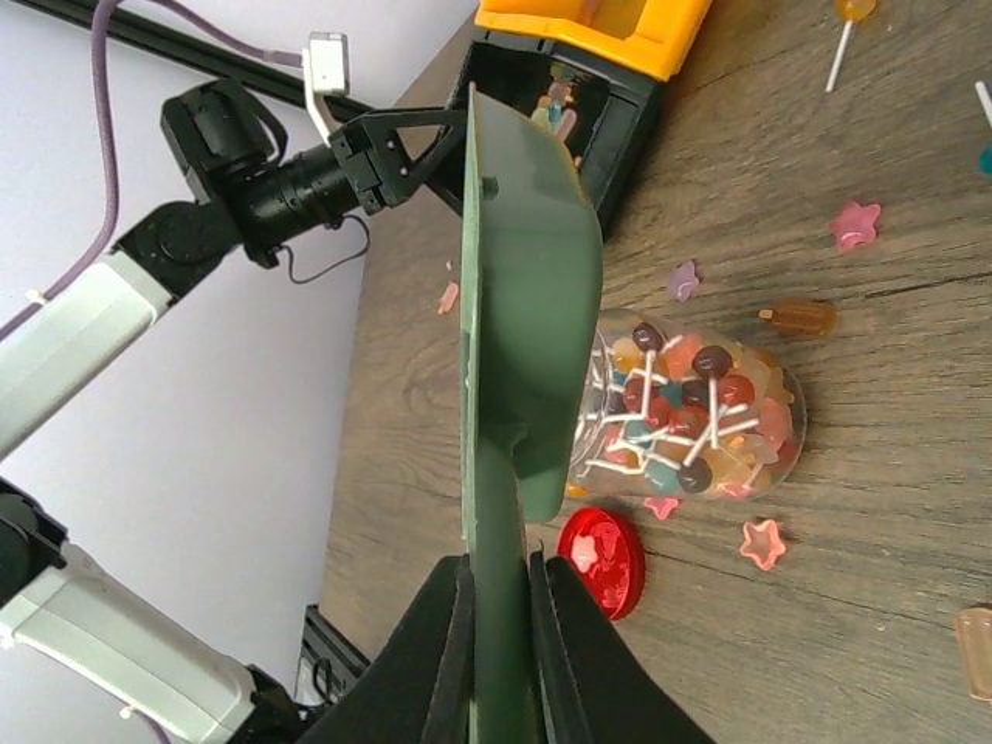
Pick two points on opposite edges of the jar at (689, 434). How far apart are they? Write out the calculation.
Real size ≈ 6.9 cm
Endpoints: (677, 497), (710, 333)
Size in the image = sqrt((710 - 677)^2 + (497 - 333)^2) = 167 px
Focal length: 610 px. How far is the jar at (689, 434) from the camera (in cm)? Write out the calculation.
Depth = focal length * real size / size in the image = 610 * 6.9 / 167 = 25.2 cm
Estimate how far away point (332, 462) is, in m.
0.868
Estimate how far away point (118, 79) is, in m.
0.767
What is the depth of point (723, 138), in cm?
32.7
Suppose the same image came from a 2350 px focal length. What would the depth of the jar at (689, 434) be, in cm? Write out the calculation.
Depth = focal length * real size / size in the image = 2350 * 6.9 / 167 = 97.1 cm
